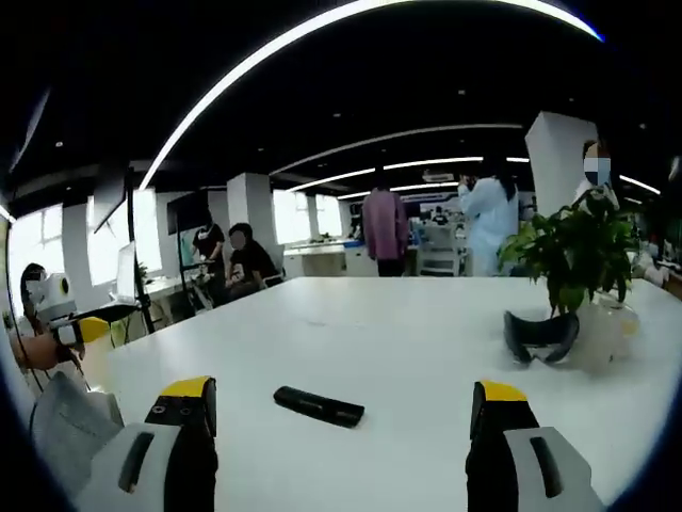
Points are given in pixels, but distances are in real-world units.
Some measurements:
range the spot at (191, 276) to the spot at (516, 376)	2407 millimetres
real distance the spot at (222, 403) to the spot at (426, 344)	431 millimetres
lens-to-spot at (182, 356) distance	456 millimetres
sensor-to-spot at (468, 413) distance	237 millimetres
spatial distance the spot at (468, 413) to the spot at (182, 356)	640 millimetres
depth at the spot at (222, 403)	304 millimetres
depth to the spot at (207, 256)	2227 millimetres
